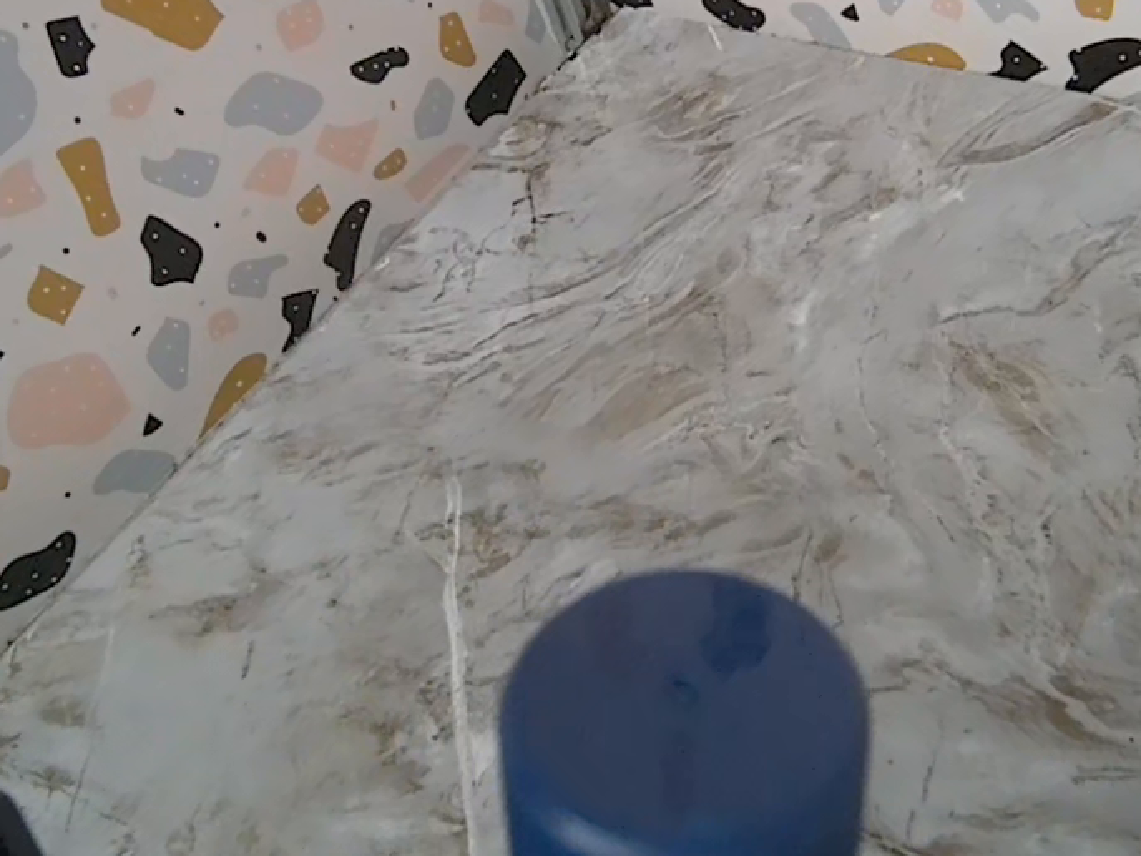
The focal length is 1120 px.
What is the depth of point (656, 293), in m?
0.59
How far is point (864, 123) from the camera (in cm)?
63.5
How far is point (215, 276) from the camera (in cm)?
66.2
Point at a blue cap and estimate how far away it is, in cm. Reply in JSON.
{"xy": [683, 705], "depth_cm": 7.3}
